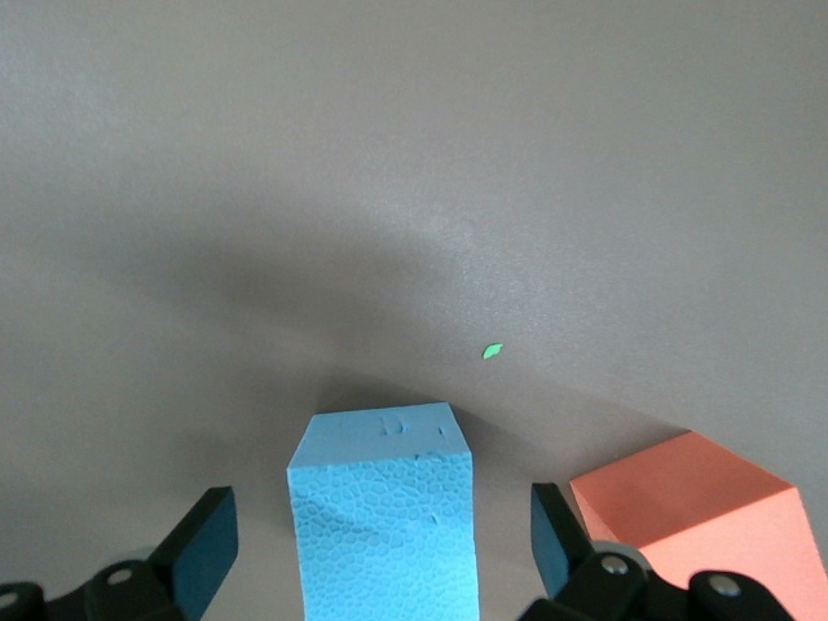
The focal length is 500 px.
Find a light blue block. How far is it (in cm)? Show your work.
Position in the image: (378, 478)
Endpoints: (295, 520), (472, 511)
Size in the image = sqrt((472 - 295)^2 + (520 - 511)^2) = 177 px
Physical size ≈ 5.8 cm
Distance = focal length * physical size / size in the image = 500 * 5.8 / 177 = 16.4 cm
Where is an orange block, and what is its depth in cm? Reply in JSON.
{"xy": [686, 501], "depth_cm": 17.8}
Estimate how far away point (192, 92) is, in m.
0.202
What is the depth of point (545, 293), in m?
0.220
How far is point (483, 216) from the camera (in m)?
0.215
